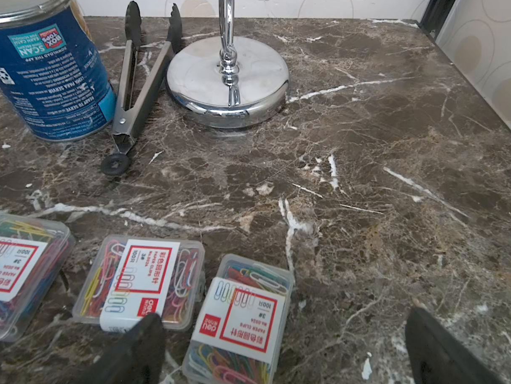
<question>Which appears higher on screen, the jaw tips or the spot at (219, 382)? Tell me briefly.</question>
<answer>In the photo, the jaw tips appear higher than the spot at (219, 382).</answer>
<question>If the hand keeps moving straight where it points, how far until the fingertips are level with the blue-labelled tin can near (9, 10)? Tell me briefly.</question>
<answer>Something like 15.7 centimeters.</answer>
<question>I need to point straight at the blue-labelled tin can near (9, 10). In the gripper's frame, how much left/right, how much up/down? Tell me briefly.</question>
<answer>Move 19.5 centimeters left and 9.0 centimeters up.</answer>
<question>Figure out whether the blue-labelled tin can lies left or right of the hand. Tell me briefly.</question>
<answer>Easy: left.</answer>
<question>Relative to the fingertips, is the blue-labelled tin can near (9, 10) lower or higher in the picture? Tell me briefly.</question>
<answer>The blue-labelled tin can near (9, 10) is higher in the picture.</answer>
